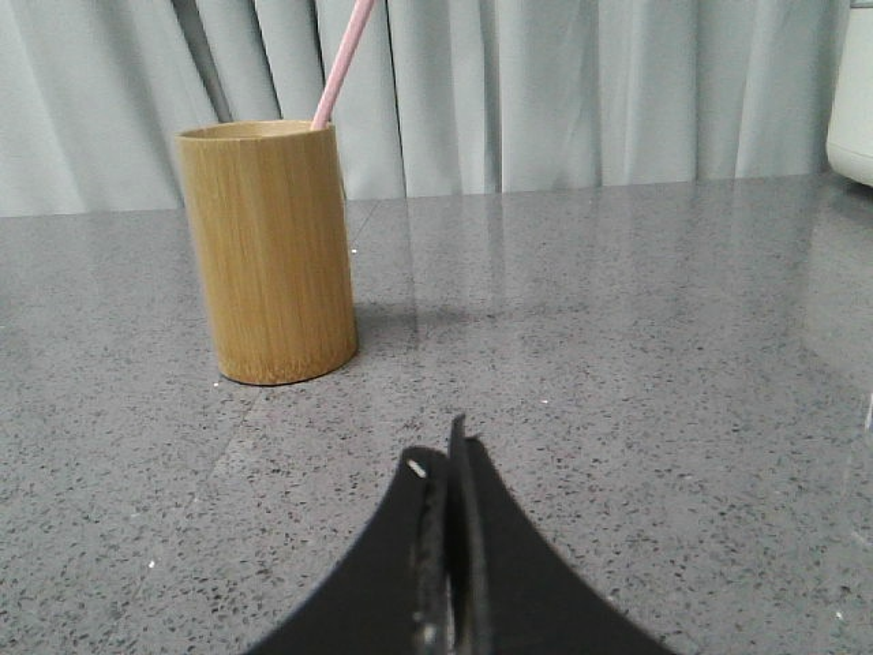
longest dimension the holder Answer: About 15.1 cm
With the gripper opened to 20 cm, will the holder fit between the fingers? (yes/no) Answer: Yes
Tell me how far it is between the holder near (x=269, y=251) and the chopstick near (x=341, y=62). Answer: About 10.1 cm
